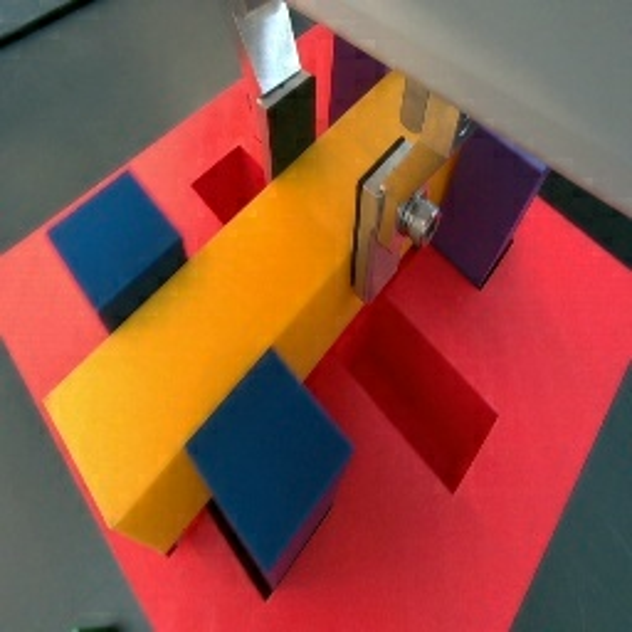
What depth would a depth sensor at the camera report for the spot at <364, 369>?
Approx. 21cm.

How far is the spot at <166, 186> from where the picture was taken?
Approx. 20cm.

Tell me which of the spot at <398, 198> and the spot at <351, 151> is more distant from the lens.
The spot at <351, 151>.

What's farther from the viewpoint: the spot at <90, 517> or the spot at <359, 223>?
The spot at <90, 517>.

